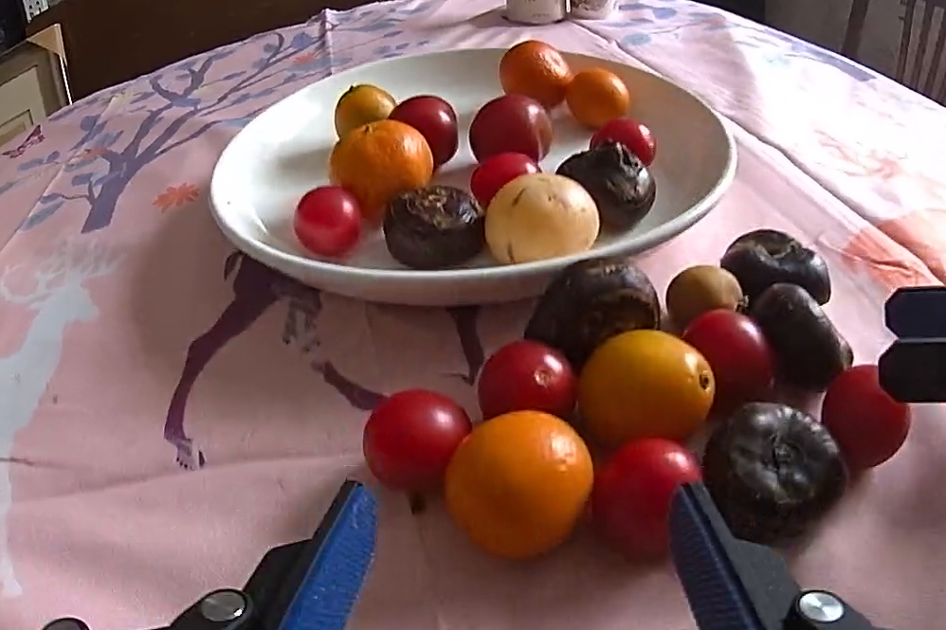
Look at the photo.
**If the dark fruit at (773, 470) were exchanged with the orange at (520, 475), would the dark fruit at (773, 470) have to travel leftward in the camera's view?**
yes

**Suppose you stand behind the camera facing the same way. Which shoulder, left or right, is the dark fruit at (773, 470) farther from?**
left

